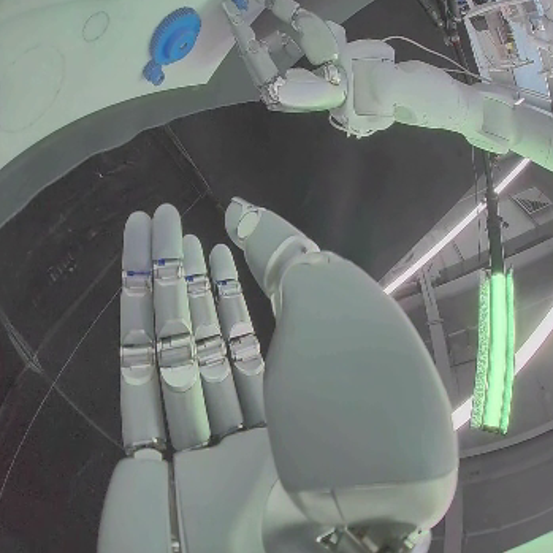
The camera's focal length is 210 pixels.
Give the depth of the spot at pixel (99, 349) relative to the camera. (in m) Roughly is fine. The spot at pixel (99, 349) sits about 0.54 m away.
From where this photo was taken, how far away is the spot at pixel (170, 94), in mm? 270 mm or so.
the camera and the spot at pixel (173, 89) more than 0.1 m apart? Yes.
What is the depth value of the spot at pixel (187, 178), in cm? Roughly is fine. I'd say 91 cm.
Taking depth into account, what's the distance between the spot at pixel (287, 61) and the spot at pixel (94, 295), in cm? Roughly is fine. About 83 cm apart.
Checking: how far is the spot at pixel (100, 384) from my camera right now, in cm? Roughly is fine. Around 53 cm.
